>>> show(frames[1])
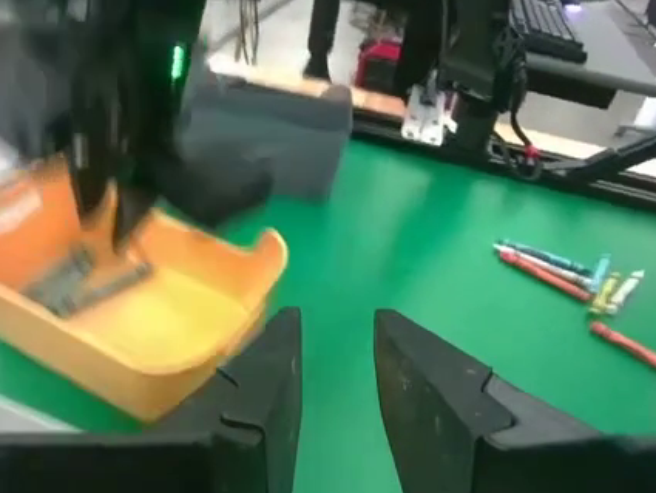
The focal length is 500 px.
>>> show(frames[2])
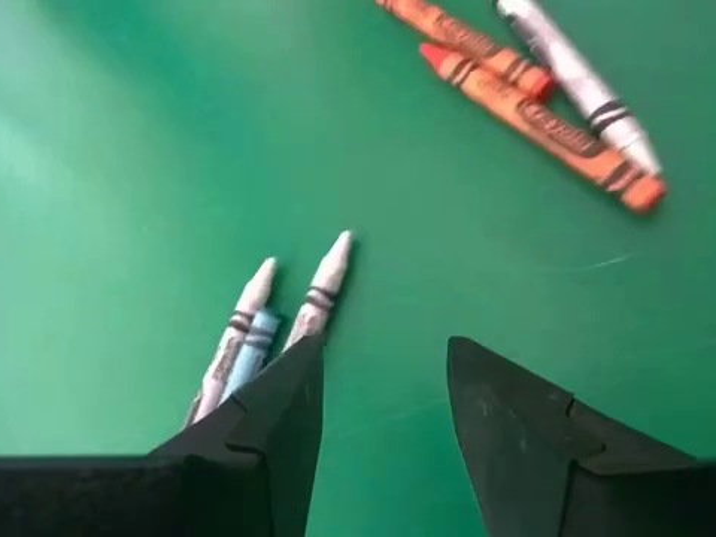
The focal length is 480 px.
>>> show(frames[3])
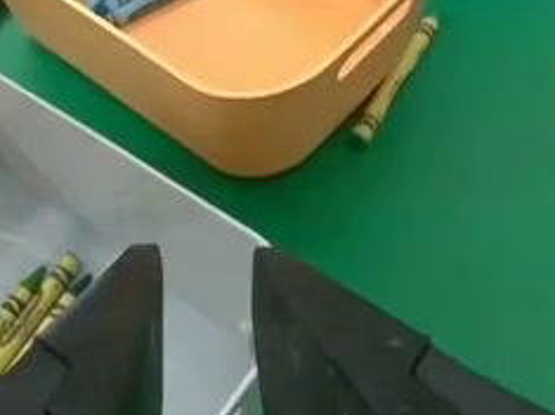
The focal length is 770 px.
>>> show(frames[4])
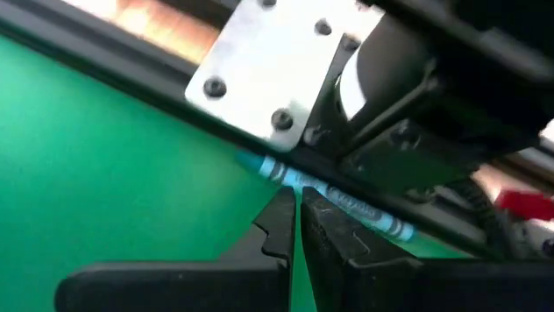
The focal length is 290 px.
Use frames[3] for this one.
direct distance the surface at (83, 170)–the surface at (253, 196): 0.082 m
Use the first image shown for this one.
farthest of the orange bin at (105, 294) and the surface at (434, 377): the orange bin at (105, 294)
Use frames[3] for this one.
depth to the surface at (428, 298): 0.312 m
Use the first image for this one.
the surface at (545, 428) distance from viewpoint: 0.060 m
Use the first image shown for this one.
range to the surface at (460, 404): 0.066 m
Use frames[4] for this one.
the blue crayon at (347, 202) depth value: 0.121 m
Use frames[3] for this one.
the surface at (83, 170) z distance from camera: 0.280 m
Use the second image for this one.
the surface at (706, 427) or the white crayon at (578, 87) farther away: the white crayon at (578, 87)
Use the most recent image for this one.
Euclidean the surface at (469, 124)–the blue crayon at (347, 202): 0.058 m
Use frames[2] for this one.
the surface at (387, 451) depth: 0.134 m
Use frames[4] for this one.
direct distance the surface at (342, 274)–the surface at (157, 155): 0.090 m
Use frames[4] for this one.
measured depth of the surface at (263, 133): 0.106 m
